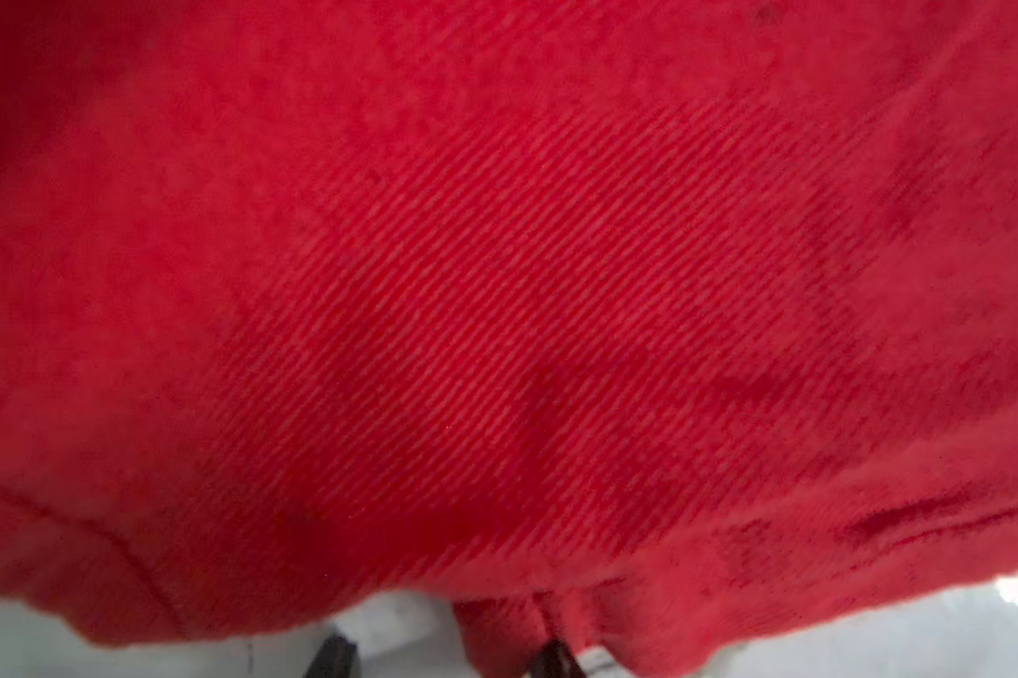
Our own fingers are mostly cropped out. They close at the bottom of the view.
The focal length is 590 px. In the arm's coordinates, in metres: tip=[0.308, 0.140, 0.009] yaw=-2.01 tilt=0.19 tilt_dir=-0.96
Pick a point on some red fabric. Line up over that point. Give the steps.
Red fabric: pixel (584, 219)
Going straight down, the gripper lands at: (430, 656)
Error right in the image ≈ 0.016 m
Error up in the image ≈ 0.068 m
Image right, in the arm's axes = (cos(yaw), sin(yaw)) = (cos(-2.01), sin(-2.01)) = (-0.425, -0.905)
Image up, in the arm's axes = (-sin(yaw), cos(yaw)) = (0.905, -0.425)
Move = error right * image right + error up * image up = 0.016 * (-0.425, -0.905) + 0.068 * (0.905, -0.425) = (0.055, -0.043) m
New position = tip + move = (0.308, 0.140) + (0.055, -0.043) = (0.363, 0.097) m
Length of the move = sqrt(0.055^2 + (-0.043)^2) = 0.070 m
Lined up already (within 0.02 m)? 0.070 >= 0.02, so no
